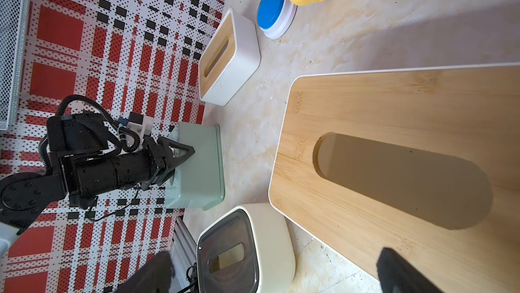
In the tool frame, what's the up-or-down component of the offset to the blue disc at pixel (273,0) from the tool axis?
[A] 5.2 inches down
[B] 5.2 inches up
[B]
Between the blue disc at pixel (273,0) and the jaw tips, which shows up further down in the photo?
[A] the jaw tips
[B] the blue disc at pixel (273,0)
[A]
